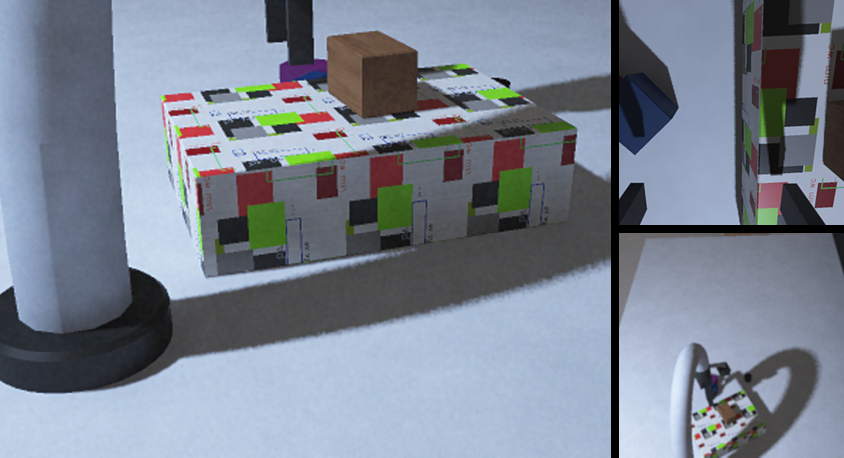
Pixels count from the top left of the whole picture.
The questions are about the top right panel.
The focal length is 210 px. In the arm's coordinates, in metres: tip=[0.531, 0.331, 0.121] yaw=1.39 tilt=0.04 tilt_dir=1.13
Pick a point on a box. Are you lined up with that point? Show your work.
Box: pixel (792, 123)
Spot straight below the gripper: (710, 146)
Error right in the picture: about 0.043 m
Error up in the picture: about 0.037 m
Picture right, in the arm's axes = (cos(yaw), sin(yaw)) = (cos(1.39), sin(1.39)) = (0.180, 0.984)
Picture up, in the arm's axes = (-sin(yaw), cos(yaw)) = (-0.984, 0.180)
Move = error right * picture right + error up * picture up = 0.043 * (0.180, 0.984) + 0.037 * (-0.984, 0.180) = (-0.029, 0.049) m
Goal = tip + move = (0.531, 0.331) + (-0.029, 0.049) = (0.502, 0.380) m
Distance to move = sqrt((-0.029)^2 + 0.049^2) = 0.057 m
Lined up (within 0.02 m)? 0.057 >= 0.02, so no
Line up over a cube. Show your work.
Cube: pixel (635, 111)
Spot straight below the gripper: (710, 146)
Error right in the picture: about -0.049 m
Error up in the picture: about 0.039 m
Picture right, in the arm's axes = (cos(yaw), sin(yaw)) = (cos(1.39), sin(1.39)) = (0.180, 0.984)
Picture up, in the arm's axes = (-sin(yaw), cos(yaw)) = (-0.984, 0.180)
Move = error right * picture right + error up * picture up = -0.049 * (0.180, 0.984) + 0.039 * (-0.984, 0.180) = (-0.047, -0.041) m
Goal = tip + move = (0.531, 0.331) + (-0.047, -0.041) = (0.484, 0.290) m
Distance to move = sqrt((-0.047)^2 + (-0.041)^2) = 0.062 m
Lined up to begin with (within 0.02 m)? 0.062 >= 0.02, so no
